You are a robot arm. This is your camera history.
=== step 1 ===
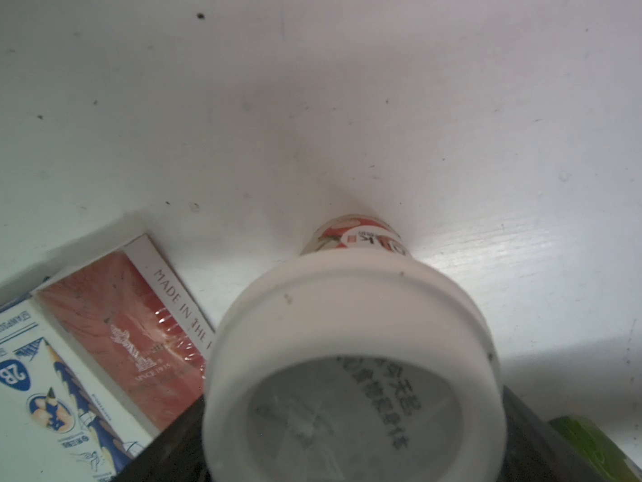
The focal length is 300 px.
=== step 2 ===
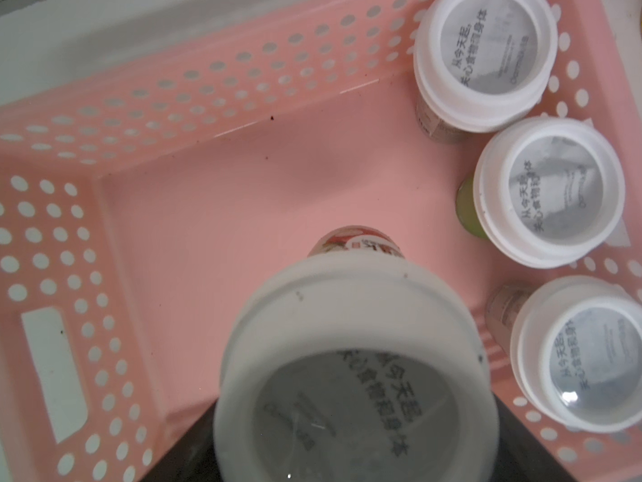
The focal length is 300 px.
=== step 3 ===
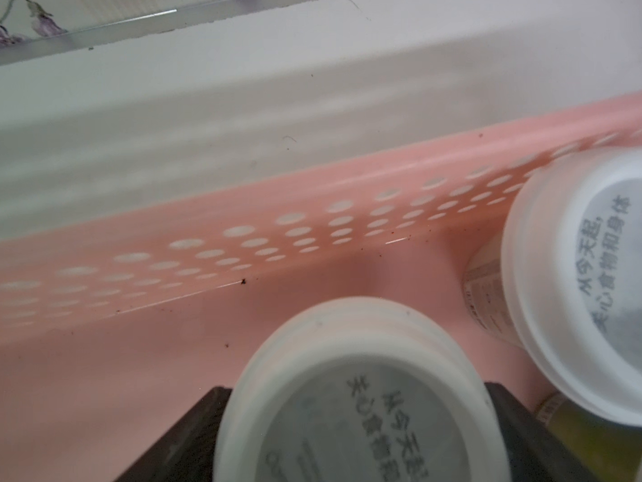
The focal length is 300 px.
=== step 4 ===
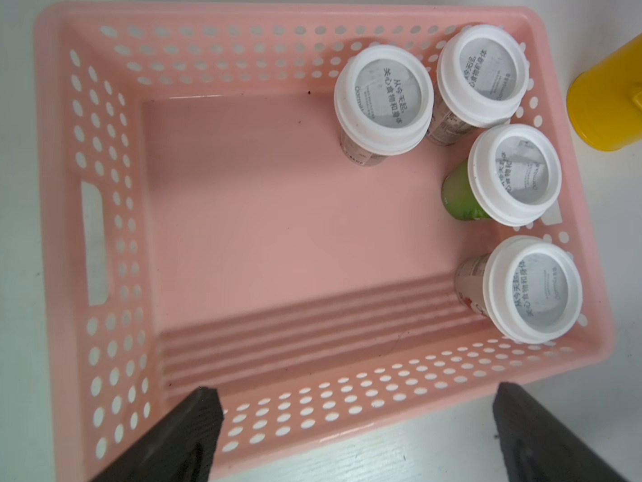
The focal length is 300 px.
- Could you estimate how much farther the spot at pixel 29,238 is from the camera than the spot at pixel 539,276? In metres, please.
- 0.057m
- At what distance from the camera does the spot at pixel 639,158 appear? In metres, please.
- 0.299m
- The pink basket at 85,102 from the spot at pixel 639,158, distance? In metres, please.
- 0.516m
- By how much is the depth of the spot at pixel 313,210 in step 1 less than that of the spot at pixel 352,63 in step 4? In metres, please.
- 0.073m
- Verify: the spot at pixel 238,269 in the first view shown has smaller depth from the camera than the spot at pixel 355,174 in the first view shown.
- no
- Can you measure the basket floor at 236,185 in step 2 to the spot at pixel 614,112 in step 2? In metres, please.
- 0.233m
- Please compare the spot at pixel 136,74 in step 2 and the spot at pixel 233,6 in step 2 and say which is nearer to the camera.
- the spot at pixel 136,74 in step 2
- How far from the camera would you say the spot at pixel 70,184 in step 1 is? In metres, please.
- 0.136m
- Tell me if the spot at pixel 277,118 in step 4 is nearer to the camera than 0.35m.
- yes
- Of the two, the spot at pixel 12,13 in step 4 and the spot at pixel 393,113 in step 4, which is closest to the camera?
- the spot at pixel 393,113 in step 4
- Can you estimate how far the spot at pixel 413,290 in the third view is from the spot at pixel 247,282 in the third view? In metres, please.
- 0.081m
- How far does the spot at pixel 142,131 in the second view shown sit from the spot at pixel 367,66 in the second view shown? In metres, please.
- 0.154m
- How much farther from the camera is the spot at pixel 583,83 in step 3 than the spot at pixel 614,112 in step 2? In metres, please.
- 0.029m
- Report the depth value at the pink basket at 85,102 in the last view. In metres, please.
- 0.203m
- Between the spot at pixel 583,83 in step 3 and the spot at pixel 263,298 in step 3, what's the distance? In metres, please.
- 0.215m
